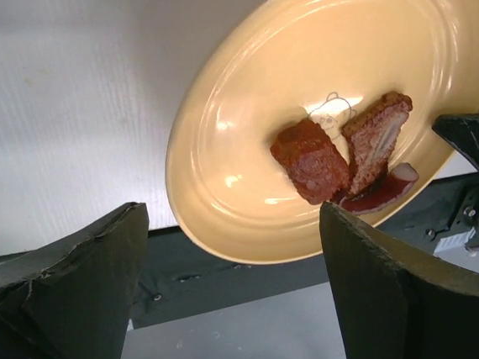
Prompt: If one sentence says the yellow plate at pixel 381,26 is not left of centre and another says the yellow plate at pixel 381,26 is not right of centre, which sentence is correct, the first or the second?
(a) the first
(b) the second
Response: a

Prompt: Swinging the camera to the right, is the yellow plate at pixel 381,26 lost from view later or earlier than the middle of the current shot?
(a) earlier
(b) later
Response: b

